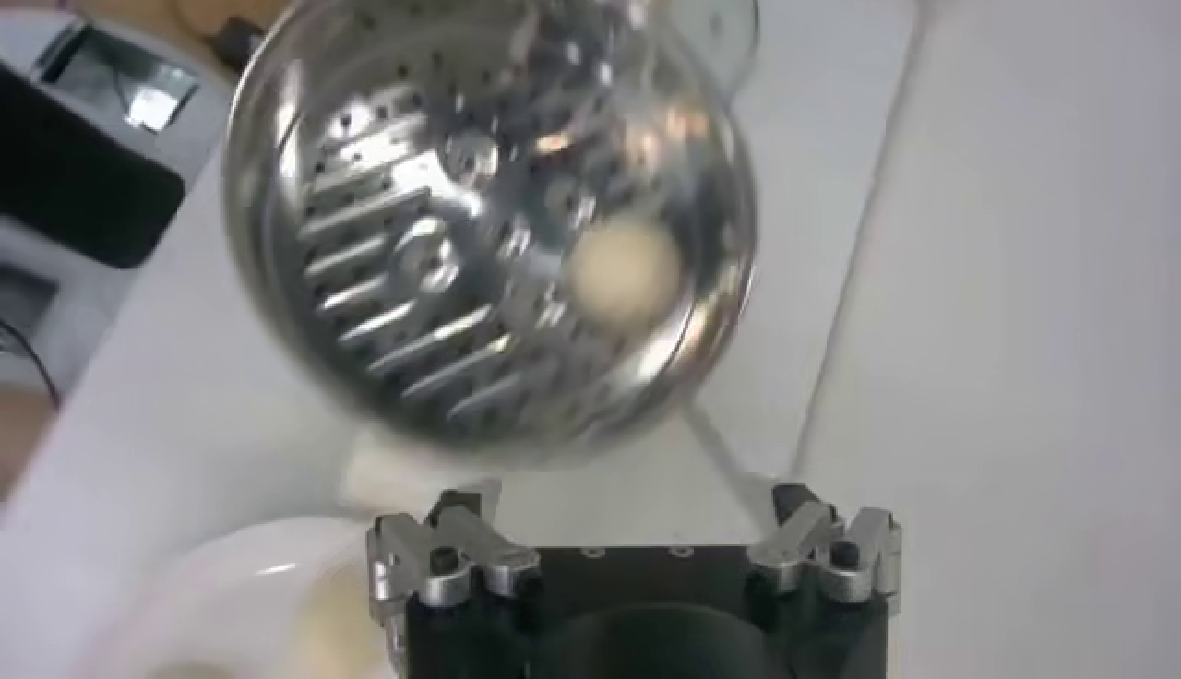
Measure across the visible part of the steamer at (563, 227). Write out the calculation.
Physical size ≈ 30.8 cm
Endpoints: (229, 227), (755, 227)
Apparent size = 755 - 229 = 526 px
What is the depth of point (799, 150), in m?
0.66
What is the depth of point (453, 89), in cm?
39.5
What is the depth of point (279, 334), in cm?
36.0
